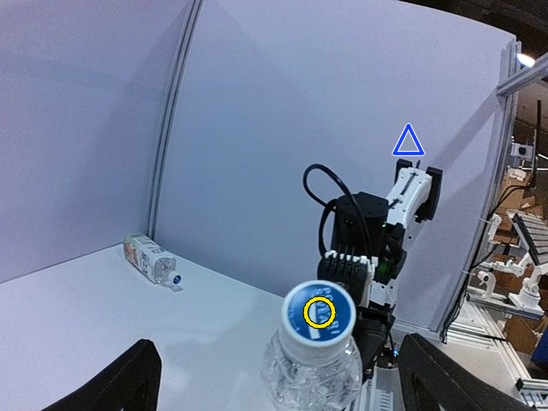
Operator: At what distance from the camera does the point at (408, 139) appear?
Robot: The camera is 69.9 centimetres from the point at (408, 139).
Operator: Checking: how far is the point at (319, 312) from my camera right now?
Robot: The camera is 11.1 centimetres from the point at (319, 312).
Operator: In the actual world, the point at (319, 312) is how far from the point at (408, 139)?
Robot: Somewhere around 71.4 centimetres.
